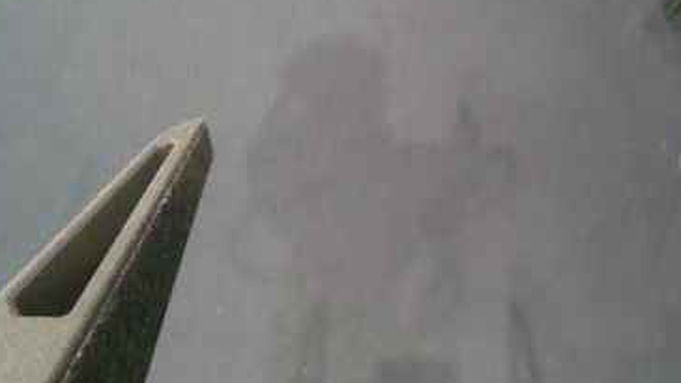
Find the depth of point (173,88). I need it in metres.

It's about 0.374 metres away.

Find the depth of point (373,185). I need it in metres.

It's about 0.351 metres away.

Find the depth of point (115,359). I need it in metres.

It's about 0.085 metres away.

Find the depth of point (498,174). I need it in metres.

It's about 0.346 metres away.

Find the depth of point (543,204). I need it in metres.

It's about 0.340 metres away.

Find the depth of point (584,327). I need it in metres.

It's about 0.324 metres away.

